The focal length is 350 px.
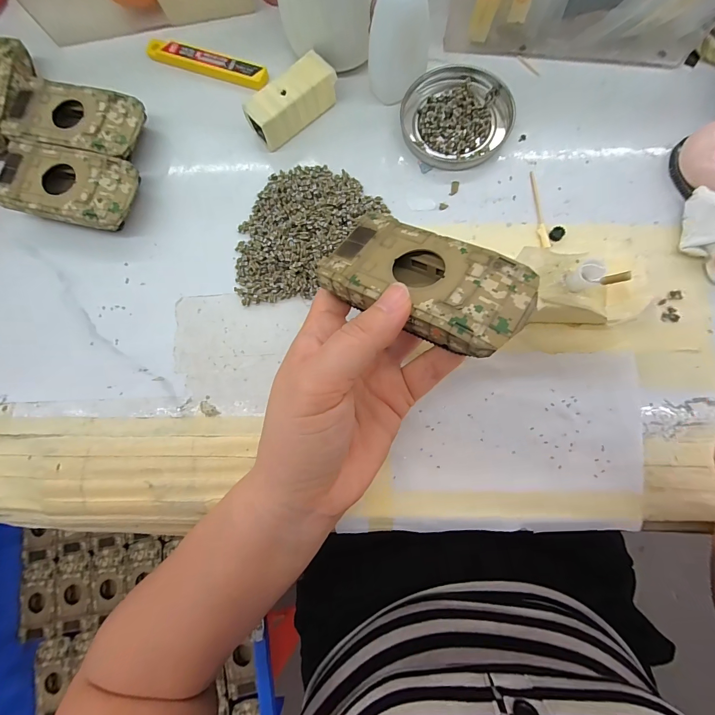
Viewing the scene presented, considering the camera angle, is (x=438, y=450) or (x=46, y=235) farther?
(x=46, y=235)

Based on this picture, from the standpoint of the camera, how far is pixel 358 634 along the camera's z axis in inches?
11.37

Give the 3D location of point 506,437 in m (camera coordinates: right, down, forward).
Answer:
(0.094, 0.051, 0.220)

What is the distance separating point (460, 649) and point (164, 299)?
0.335 meters

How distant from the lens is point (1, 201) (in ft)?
0.801

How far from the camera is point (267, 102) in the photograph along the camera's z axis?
243mm

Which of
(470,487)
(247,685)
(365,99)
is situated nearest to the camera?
(470,487)

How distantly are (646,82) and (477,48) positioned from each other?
0.423ft

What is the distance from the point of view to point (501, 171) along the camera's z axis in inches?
9.89

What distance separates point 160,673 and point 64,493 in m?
0.123

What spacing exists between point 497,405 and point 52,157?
0.354 metres

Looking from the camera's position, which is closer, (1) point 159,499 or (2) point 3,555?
(1) point 159,499

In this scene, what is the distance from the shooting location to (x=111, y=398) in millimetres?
240

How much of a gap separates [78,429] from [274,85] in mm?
275

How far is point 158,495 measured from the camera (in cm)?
22.1

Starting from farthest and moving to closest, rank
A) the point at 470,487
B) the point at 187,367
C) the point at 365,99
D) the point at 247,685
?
the point at 247,685 → the point at 365,99 → the point at 187,367 → the point at 470,487

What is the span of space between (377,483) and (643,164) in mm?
290

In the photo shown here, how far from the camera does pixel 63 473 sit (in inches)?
8.91

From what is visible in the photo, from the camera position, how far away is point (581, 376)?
22.3 centimetres

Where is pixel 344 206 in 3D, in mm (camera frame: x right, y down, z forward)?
(-9, -108, 247)

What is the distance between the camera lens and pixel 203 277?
0.829ft

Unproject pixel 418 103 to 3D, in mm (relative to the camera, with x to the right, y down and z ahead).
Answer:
(46, -190, 260)

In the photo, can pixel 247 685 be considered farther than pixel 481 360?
Yes
